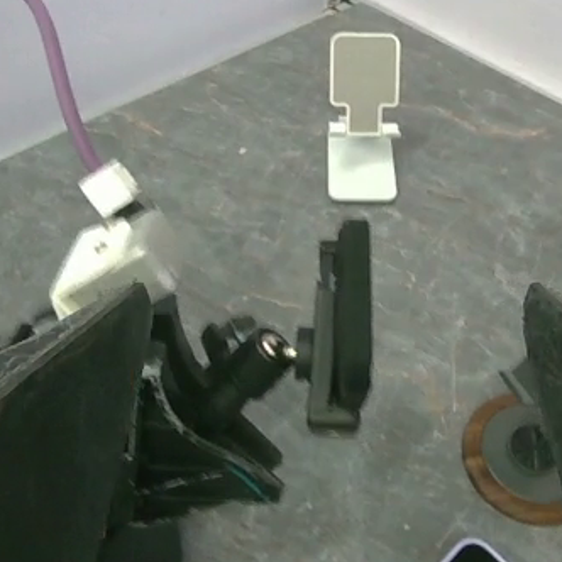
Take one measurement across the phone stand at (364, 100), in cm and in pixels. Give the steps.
Actual span ≈ 15.7 cm
Edges: (361, 202), (366, 35)
Span in pixels = √((366 - 361)² + (202 - 35)²) = 167 px
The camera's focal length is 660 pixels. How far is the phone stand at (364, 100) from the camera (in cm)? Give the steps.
Distance = focal length · actual span / span in pixels = 660 · 15.7 / 167 = 62.0 cm
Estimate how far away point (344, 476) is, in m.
0.445
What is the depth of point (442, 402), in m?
0.488
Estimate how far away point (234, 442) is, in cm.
34.7
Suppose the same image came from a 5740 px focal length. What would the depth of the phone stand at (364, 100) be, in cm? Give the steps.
Distance = focal length · actual span / span in pixels = 5740 · 15.7 / 167 = 539.6 cm
